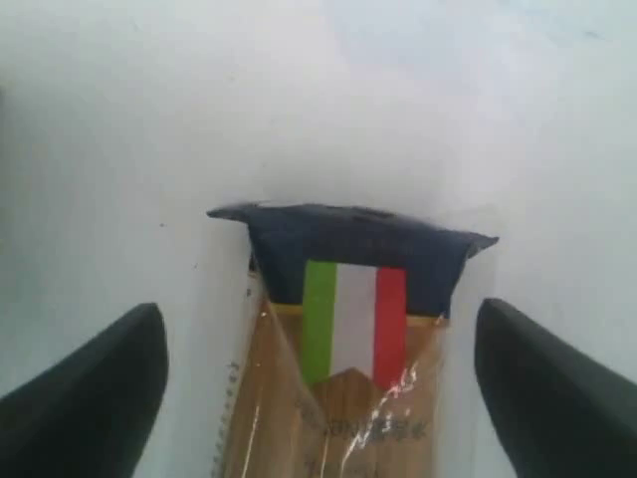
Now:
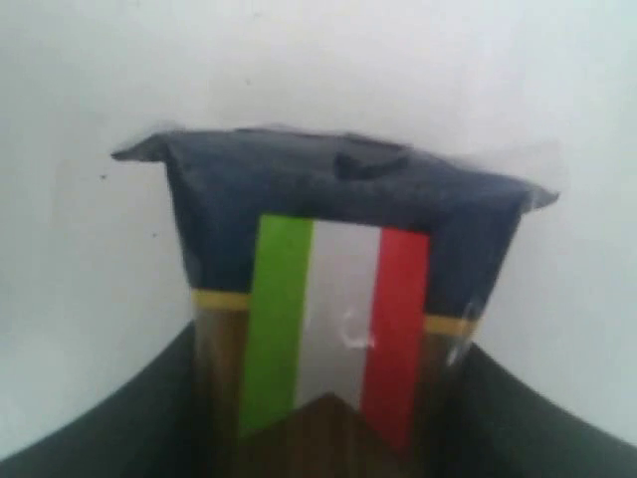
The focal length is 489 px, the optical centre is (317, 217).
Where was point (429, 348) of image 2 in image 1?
moved
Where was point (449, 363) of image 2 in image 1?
on the gripper
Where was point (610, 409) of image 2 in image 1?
hidden
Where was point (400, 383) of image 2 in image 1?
moved
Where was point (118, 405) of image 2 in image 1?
on the gripper
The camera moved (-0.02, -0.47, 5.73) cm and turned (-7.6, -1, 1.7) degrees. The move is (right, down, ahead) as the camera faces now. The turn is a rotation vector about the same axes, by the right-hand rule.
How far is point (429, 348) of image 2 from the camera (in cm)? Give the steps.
Same point in image 1: it moved, so can't triangulate
Depth ≈ 8.5 cm
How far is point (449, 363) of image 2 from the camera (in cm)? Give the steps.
Same point in image 1: it moves with the camera, so can't triangulate
Depth ≈ 9.2 cm
